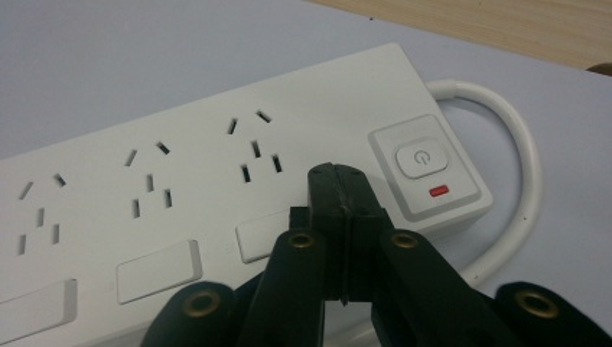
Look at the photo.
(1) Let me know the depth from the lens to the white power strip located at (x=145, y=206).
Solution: 12.0 cm
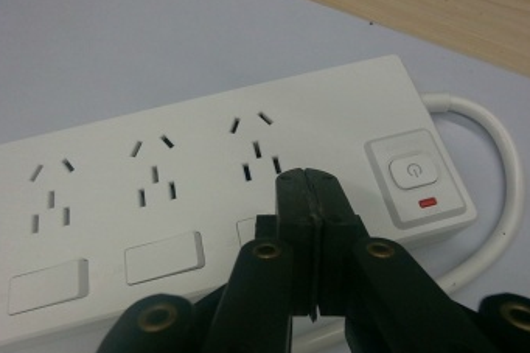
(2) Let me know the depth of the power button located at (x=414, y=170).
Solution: 13.4 cm
